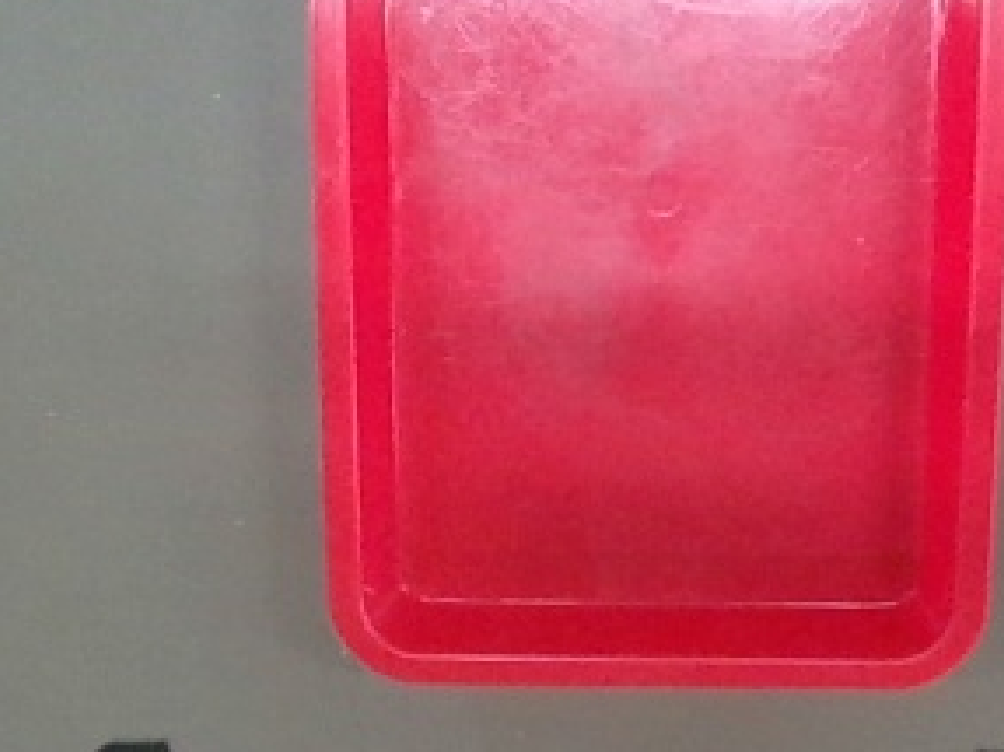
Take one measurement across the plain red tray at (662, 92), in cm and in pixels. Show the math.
Actual span ≈ 26.1 cm
Opposite edges: (320, 258), (1002, 258)
Span in pixels = 1002 - 320 = 682 px
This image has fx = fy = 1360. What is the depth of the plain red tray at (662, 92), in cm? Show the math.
Depth = focal length × actual span / span in pixels = 1360 × 26.1 / 682 = 52.0 cm
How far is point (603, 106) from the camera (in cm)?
53.8
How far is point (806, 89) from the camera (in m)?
0.536
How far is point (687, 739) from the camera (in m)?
0.580
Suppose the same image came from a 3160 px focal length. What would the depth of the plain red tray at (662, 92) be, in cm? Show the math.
Depth = focal length × actual span / span in pixels = 3160 × 26.1 / 682 = 120.9 cm
